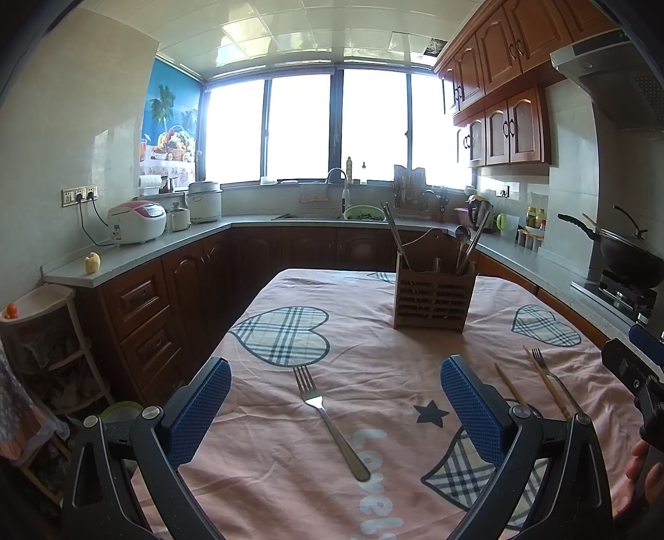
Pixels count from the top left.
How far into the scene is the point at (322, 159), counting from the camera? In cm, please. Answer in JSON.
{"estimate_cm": 237.1}

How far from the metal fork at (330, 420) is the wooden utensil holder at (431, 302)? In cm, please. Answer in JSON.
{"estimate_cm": 30.8}

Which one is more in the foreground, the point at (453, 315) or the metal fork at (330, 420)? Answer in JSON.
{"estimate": "metal fork at (330, 420)"}

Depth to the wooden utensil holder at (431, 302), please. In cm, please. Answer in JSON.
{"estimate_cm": 48.7}

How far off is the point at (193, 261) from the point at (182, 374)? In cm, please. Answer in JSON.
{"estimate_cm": 64.5}

